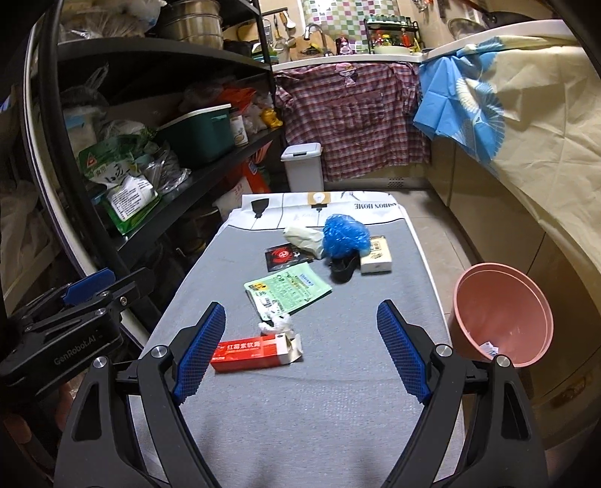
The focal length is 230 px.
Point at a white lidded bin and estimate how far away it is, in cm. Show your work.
Location: (303, 167)
Opposite edges: (285, 168), (321, 166)
Apparent size = √((321 − 285)² + (168 − 166)²) = 36 px
Real size ≈ 17.9 cm
Depth = focal length × real size ÷ apparent size = 230 × 17.9 ÷ 36 = 114.4 cm
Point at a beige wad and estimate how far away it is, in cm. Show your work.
Location: (304, 235)
Opposite edges: (300, 248), (311, 228)
Apparent size = √((311 − 300)² + (248 − 228)²) = 23 px
Real size ≈ 4.4 cm
Depth = focal length × real size ÷ apparent size = 230 × 4.4 ÷ 23 = 44.0 cm
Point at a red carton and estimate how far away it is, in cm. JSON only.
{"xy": [252, 354], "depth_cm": 26.3}
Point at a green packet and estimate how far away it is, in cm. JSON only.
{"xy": [287, 289], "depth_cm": 37.7}
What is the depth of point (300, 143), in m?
1.215
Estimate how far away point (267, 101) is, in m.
1.063
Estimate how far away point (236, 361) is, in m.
0.258
